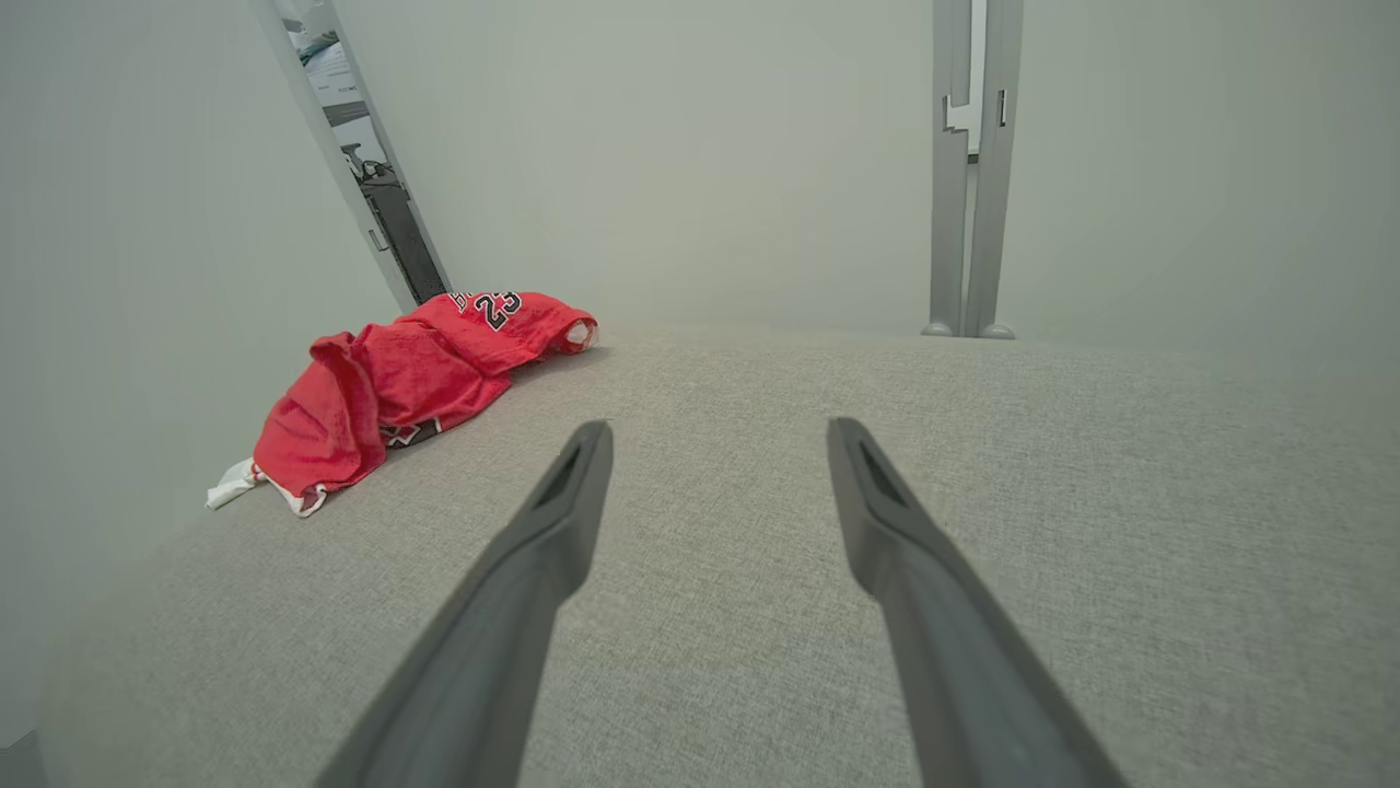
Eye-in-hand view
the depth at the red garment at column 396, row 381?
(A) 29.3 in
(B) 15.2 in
B
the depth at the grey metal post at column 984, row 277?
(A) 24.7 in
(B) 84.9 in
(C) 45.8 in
A
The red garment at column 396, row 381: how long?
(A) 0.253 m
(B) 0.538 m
A
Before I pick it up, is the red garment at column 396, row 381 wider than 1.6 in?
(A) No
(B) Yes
B
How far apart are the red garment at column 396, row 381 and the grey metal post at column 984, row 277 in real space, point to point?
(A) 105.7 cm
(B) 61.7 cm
B
